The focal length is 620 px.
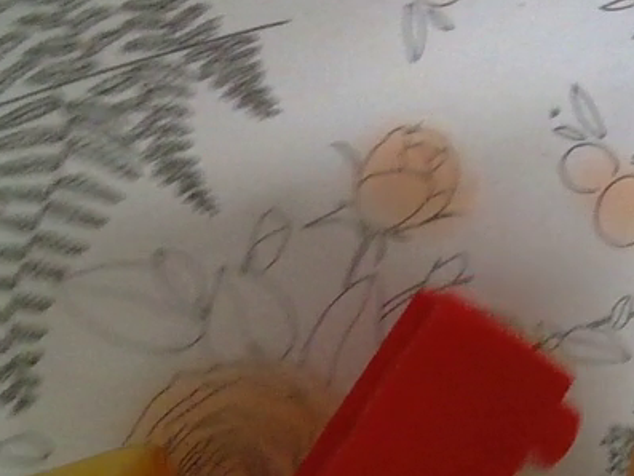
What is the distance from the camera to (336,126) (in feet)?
0.351

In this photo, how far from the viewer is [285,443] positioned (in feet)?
0.343

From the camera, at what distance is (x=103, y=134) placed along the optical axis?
11.0 centimetres

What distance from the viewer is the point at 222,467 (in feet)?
0.345

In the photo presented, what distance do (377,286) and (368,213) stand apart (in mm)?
13

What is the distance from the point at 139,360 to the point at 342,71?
60mm

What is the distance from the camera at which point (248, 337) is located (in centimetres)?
10.6

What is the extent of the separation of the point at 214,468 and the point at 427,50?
8.0 centimetres

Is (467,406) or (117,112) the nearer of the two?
(467,406)

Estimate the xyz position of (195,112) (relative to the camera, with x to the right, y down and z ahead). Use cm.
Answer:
(-2.0, -2.1, 10.9)

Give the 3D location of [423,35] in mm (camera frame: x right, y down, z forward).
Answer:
(19, -35, 107)

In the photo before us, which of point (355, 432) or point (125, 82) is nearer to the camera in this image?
point (355, 432)

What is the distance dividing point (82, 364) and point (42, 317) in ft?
0.034

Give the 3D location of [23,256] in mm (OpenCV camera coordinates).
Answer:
(-49, 3, 110)

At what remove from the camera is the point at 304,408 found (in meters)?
0.105

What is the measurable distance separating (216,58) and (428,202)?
0.144ft

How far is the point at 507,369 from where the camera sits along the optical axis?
72 millimetres

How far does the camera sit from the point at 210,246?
0.353ft

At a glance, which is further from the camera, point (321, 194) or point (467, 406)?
point (321, 194)

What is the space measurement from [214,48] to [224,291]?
4.2cm

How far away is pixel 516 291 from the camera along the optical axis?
10.3 centimetres
